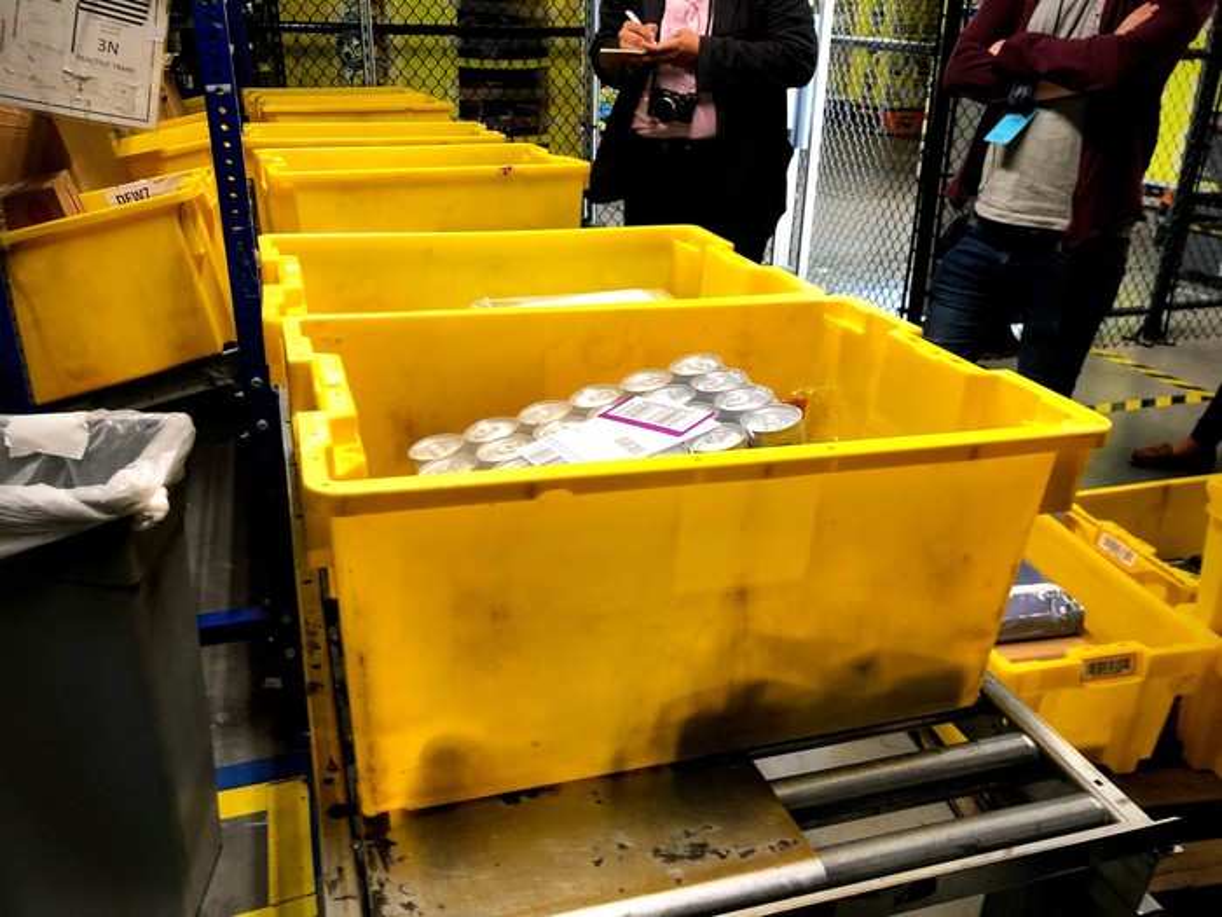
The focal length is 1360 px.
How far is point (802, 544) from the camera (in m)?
1.282
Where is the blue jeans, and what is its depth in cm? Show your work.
Pixel: (1025, 297)
Edge pixels: (931, 297), (1114, 299)
Size in the image = √((1114 - 931)² + (299 - 297)²) = 183 px
Actual size ≈ 34.5 cm
Depth = focal length · actual size / size in the image = 1360 · 34.5 / 183 = 256.4 cm
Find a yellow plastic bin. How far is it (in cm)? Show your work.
Pixel: (662, 537)
Edge pixels: (313, 558), (1067, 502)
Size in the image = √((1067 - 313)² + (558 - 502)²) = 756 px
Actual size ≈ 72.2 cm
Depth = focal length · actual size / size in the image = 1360 · 72.2 / 756 = 129.9 cm
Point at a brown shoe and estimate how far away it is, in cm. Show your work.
Pixel: (1175, 458)
Edge pixels: (1130, 456), (1215, 460)
Size in the image = √((1215 - 1130)² + (460 - 456)²) = 85 px
Actual size ≈ 20.9 cm
Depth = focal length · actual size / size in the image = 1360 · 20.9 / 85 = 334.4 cm
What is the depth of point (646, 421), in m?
1.459
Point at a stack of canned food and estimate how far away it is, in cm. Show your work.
Pixel: (589, 402)
Edge pixels: (411, 448), (802, 409)
Size in the image = √((802 - 411)² + (448 - 409)²) = 393 px
Actual size ≈ 43.6 cm
Depth = focal length · actual size / size in the image = 1360 · 43.6 / 393 = 150.9 cm
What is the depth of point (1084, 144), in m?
2.396
